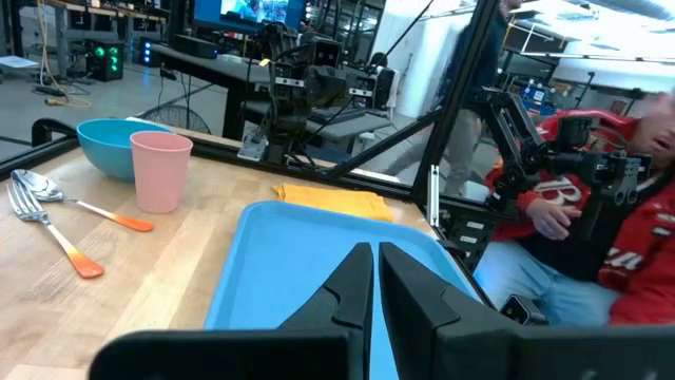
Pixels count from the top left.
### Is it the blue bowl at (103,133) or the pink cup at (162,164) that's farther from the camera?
blue bowl

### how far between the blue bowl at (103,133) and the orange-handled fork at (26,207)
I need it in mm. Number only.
201

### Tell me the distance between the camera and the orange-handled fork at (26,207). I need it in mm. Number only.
439

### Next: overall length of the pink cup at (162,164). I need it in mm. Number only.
123

